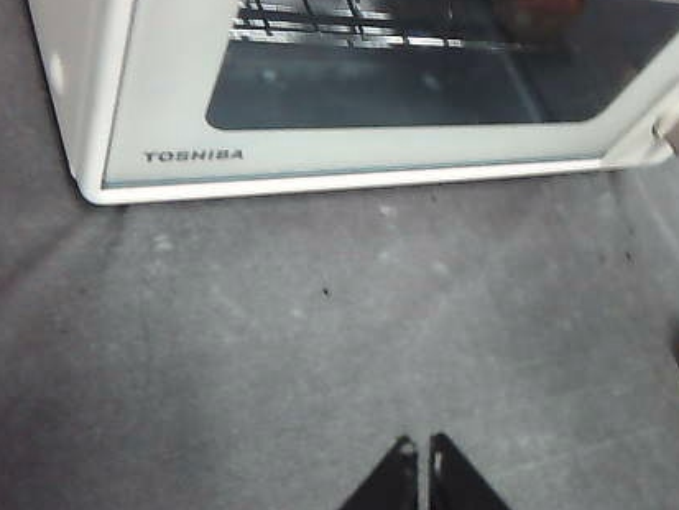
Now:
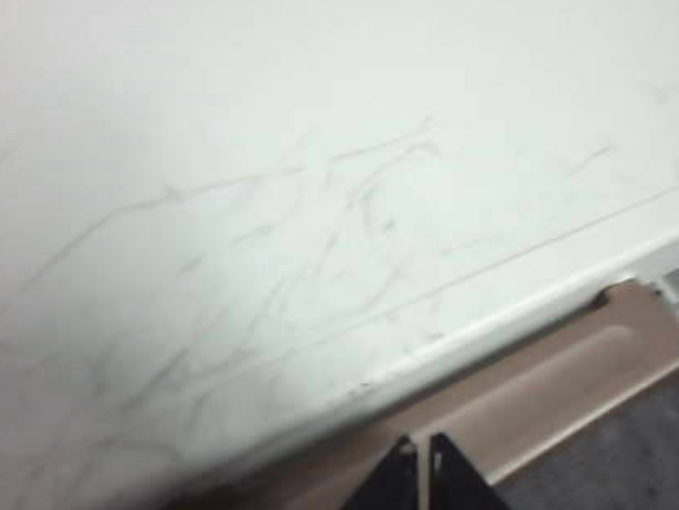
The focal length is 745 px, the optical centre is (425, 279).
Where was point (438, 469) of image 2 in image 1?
on the gripper
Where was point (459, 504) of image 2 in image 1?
on the gripper
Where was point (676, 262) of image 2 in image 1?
out of view
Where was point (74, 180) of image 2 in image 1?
out of view
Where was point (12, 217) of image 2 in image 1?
out of view
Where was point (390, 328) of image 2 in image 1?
out of view
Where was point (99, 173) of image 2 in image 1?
out of view
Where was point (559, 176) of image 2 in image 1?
out of view
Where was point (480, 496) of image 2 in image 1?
on the gripper
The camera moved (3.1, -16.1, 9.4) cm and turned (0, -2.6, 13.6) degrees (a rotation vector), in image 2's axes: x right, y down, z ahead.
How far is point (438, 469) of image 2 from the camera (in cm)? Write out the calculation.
In image 1: it moves with the camera, so can't triangulate
Depth by eye ≈ 10.4 cm
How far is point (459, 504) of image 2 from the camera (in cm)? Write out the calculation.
In image 1: it moves with the camera, so can't triangulate
Depth by eye ≈ 9.3 cm
